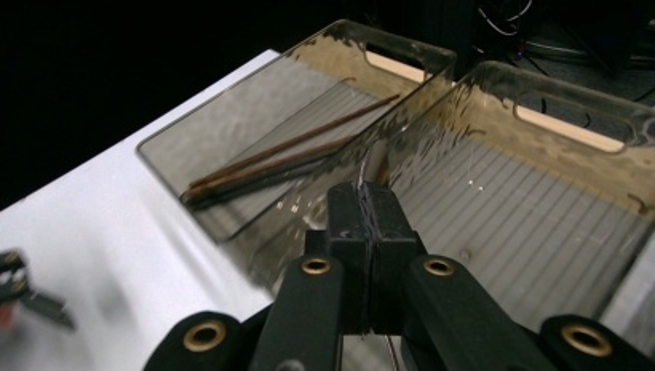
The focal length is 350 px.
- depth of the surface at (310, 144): 37.7 cm
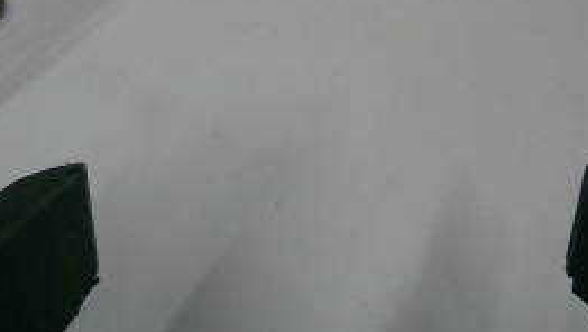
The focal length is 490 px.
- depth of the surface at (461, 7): 19.9 cm
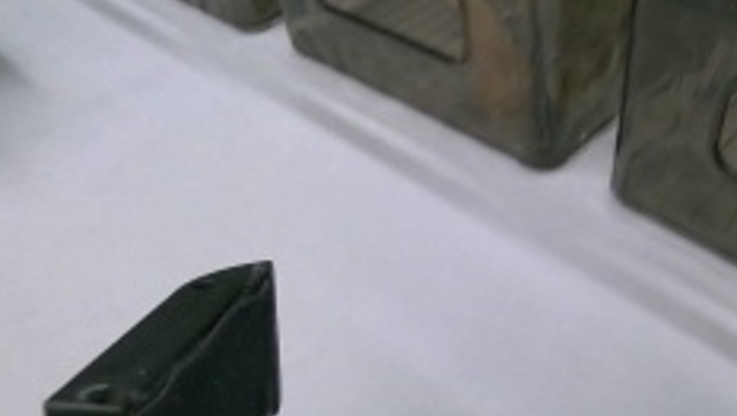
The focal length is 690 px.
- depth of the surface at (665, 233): 20.4 cm
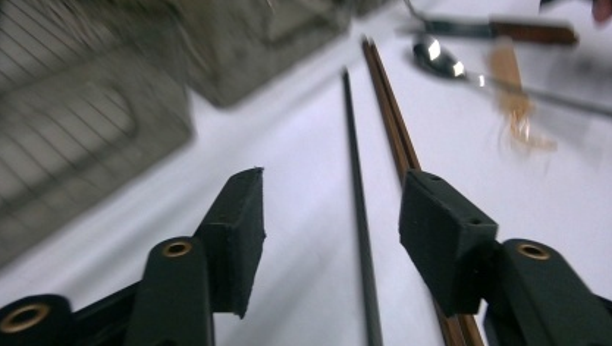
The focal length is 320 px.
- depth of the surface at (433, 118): 23.5 cm
